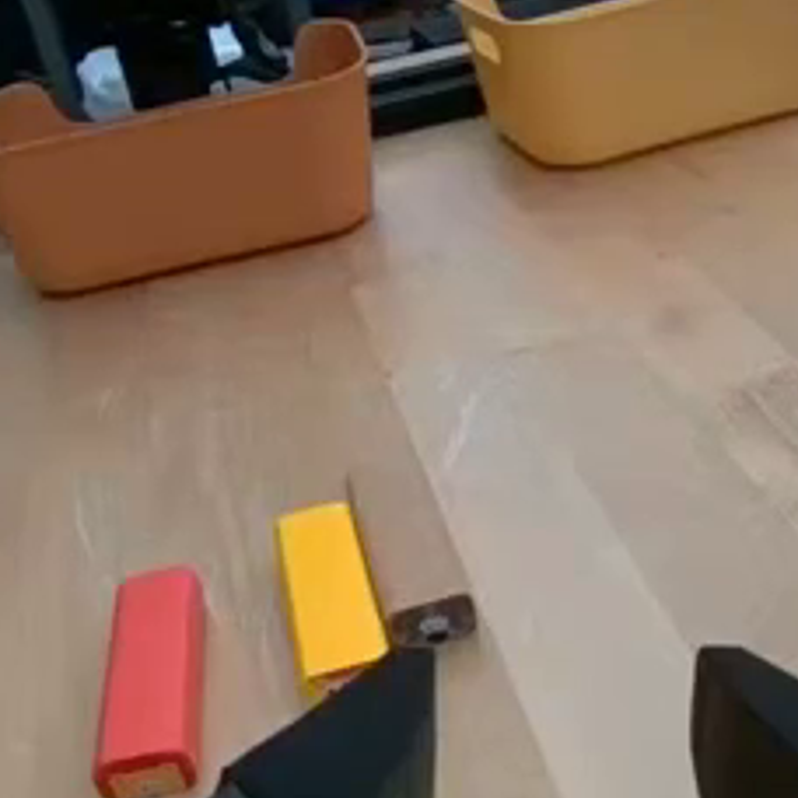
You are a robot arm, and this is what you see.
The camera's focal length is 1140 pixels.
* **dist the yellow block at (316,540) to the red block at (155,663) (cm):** 6.0
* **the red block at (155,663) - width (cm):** 2.5
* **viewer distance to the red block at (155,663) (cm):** 30.2
